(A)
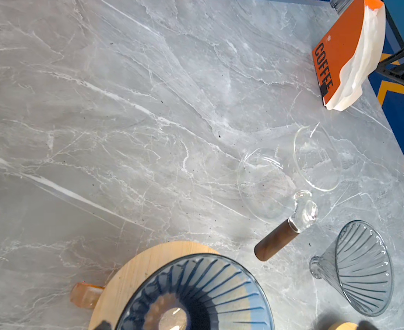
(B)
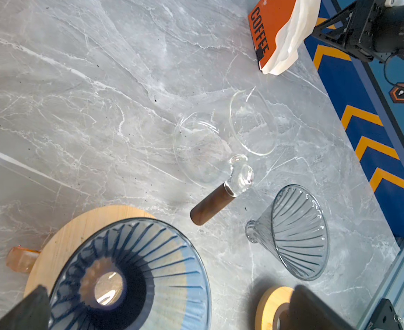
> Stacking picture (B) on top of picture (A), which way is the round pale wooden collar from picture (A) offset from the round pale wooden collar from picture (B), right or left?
right
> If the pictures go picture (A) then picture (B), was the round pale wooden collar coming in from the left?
no
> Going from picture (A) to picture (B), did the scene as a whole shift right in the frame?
no
